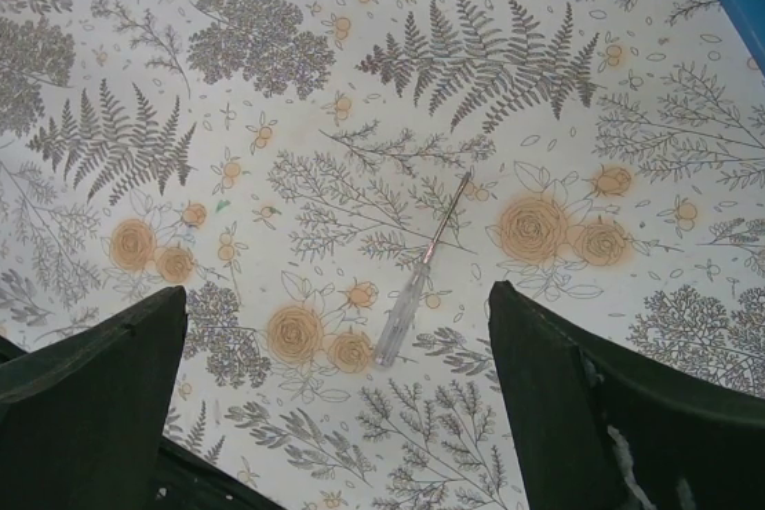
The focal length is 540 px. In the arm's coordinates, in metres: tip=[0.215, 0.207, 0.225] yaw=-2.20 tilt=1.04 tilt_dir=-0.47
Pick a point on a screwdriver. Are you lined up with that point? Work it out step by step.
Screwdriver: at (401, 317)
Going straight down, the gripper lands at: (428, 305)
Offset right in the picture ≈ -0.018 m
Offset up in the picture ≈ -0.008 m
Picture right, in the arm's axes = (cos(yaw), sin(yaw)) = (cos(-2.20), sin(-2.20)) = (-0.589, -0.808)
Picture up, in the arm's axes = (-sin(yaw), cos(yaw)) = (0.808, -0.589)
Move = offset right × picture right + offset up × picture up = -0.018 × (-0.589, -0.808) + (-0.008) × (0.808, -0.589) = (0.004, 0.019) m
Goal = tip + move = (0.215, 0.207) + (0.004, 0.019) = (0.219, 0.226) m
Length of the move = √(0.004² + 0.019²) = 0.019 m
Lined up (within 0.02 m)? 0.019 < 0.02, so yes
